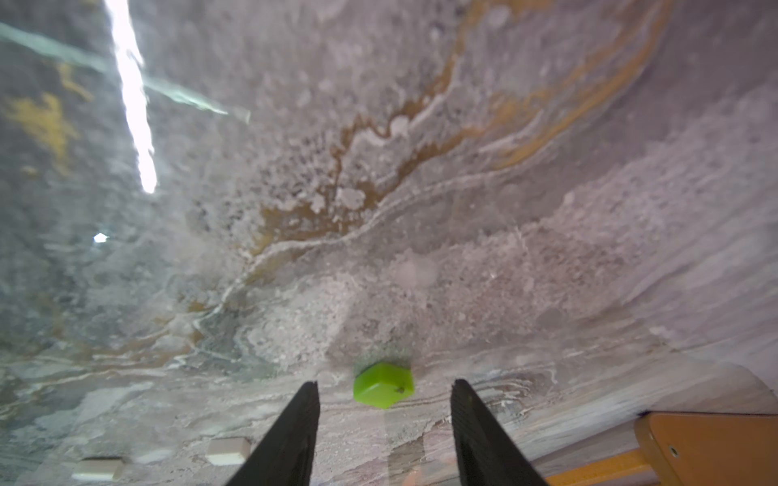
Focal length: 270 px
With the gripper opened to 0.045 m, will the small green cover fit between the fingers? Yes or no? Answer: Yes
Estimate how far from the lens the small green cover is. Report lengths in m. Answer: I'd say 0.100 m.
